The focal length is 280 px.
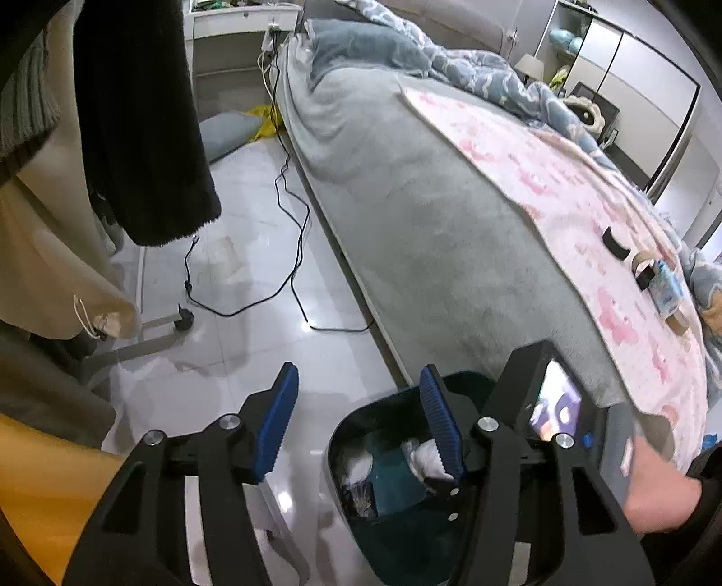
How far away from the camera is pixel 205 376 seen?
49.0 centimetres

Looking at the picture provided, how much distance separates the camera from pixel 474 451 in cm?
6.7

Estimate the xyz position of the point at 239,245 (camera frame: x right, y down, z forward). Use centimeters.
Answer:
(-32.3, -14.4, 69.5)

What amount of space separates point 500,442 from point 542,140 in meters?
0.832

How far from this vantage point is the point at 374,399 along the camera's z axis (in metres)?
0.545

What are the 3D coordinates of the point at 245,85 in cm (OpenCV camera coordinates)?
(-63.7, -120.2, 112.4)

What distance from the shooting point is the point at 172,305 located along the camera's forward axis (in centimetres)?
55.2

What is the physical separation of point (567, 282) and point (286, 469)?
1.712 ft

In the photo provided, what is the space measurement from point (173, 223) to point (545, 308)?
45.5cm

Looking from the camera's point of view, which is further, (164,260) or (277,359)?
(164,260)

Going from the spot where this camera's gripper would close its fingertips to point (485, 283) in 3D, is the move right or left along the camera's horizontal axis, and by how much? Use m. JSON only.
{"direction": "right", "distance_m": 0.140}

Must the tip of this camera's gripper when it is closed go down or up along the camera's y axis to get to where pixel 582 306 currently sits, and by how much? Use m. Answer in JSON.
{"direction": "up", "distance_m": 0.027}

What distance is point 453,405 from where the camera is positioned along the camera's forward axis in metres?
0.088

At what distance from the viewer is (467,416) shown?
0.268ft

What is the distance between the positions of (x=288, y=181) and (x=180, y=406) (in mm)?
781

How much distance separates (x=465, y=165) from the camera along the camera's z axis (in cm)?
30.9

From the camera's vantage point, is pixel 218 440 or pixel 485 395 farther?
pixel 485 395

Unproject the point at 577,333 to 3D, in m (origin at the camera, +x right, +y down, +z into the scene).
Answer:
(0.208, 0.033, 0.202)

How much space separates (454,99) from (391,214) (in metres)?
0.370

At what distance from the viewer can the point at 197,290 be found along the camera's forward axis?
592 millimetres

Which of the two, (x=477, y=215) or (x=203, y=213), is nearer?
(x=477, y=215)

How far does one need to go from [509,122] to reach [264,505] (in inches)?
38.90

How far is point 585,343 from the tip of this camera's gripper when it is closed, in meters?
0.223

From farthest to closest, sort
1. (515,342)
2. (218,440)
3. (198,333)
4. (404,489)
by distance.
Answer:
1. (198,333)
2. (404,489)
3. (515,342)
4. (218,440)

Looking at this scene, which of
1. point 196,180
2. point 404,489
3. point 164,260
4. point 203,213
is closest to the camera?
point 196,180

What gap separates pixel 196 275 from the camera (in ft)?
2.014

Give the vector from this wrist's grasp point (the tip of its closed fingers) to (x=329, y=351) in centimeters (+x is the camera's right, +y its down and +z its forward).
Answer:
(-6.2, 7.8, 45.4)
